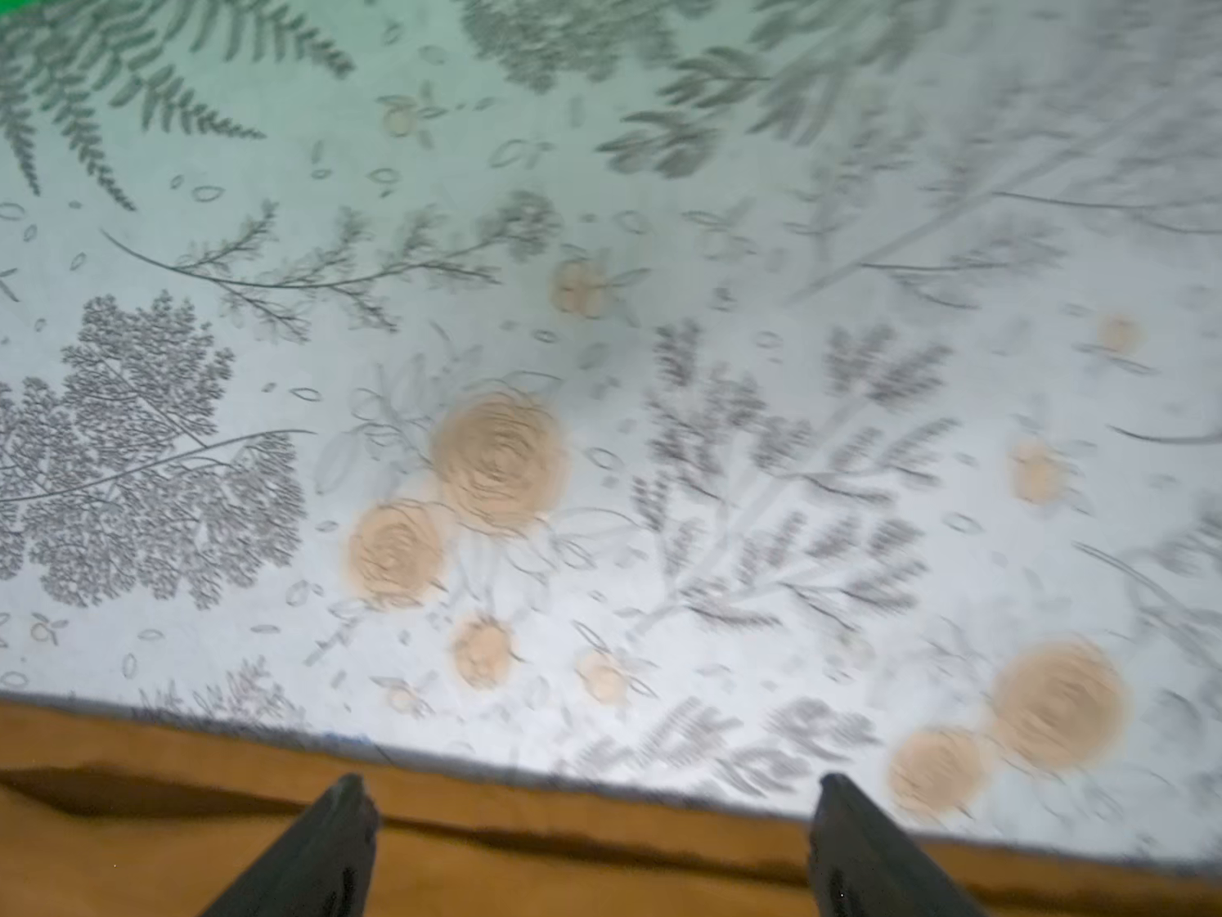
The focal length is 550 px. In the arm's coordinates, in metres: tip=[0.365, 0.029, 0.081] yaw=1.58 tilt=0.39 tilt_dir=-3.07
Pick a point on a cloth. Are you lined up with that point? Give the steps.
Cloth: at (24, 836)
Going straight down, the gripper lands at: (600, 650)
Gap right in the picture ≈ -0.181 m
Gap up in the picture ≈ -0.056 m
Picture right, in the arm's axes = (cos(yaw), sin(yaw)) = (cos(1.58), sin(1.58)) = (-0.009, 1.000)
Picture up, in the arm's axes = (-sin(yaw), cos(yaw)) = (-1.000, -0.009)
Move = gap right * picture right + gap up * picture up = -0.181 * (-0.009, 1.000) + (-0.056) * (-1.000, -0.009) = (0.058, -0.180) m
Target = tip + move = (0.365, 0.029) + (0.058, -0.180) = (0.423, -0.151) m
Distance to move = sqrt(0.058^2 + (-0.180)^2) = 0.189 m
Lined up (within 0.02 m)? 0.189 >= 0.02, so no
